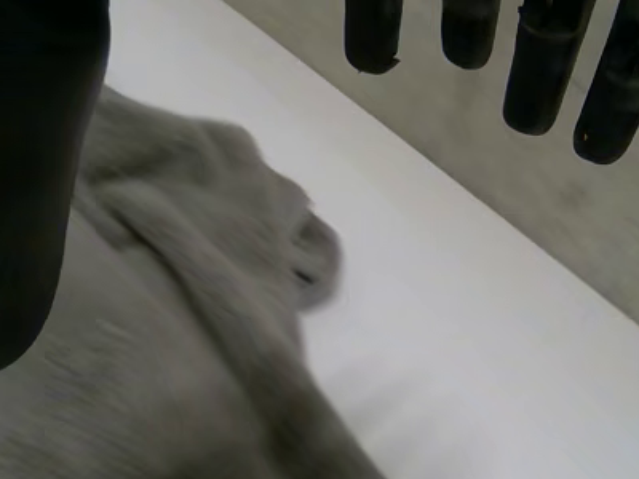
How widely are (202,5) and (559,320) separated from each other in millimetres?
609

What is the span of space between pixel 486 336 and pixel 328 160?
9.66 inches

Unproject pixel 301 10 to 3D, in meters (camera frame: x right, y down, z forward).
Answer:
(-0.024, -0.307, 0.874)

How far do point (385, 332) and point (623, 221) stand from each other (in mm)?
342

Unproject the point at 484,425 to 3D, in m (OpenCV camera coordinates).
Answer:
(0.126, 0.142, 0.466)

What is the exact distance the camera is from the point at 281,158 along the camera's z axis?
0.622m

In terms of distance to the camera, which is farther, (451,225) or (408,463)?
(451,225)

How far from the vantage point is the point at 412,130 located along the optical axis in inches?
31.67

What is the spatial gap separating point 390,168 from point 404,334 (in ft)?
0.859

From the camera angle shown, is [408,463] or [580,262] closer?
[408,463]

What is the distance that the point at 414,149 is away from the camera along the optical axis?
2.584 ft

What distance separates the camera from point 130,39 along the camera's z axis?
0.683 metres

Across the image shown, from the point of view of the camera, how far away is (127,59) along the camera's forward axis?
0.641m

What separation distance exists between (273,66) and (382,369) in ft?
1.552

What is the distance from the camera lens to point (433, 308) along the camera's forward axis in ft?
1.794

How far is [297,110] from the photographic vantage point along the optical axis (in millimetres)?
732

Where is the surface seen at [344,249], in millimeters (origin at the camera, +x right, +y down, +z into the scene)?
(22, 10, 555)

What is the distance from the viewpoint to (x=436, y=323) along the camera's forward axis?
533mm

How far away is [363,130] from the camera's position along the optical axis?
0.770m

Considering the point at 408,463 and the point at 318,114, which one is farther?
the point at 318,114

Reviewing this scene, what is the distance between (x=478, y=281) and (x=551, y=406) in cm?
14.3
